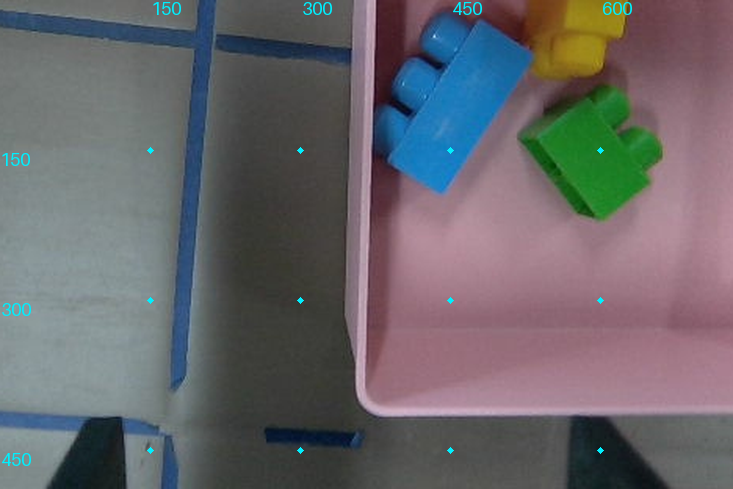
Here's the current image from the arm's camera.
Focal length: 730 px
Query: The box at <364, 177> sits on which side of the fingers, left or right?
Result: right
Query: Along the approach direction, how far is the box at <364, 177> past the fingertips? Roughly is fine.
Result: 183 mm
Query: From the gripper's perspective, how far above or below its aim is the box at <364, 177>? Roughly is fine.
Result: 31 mm up
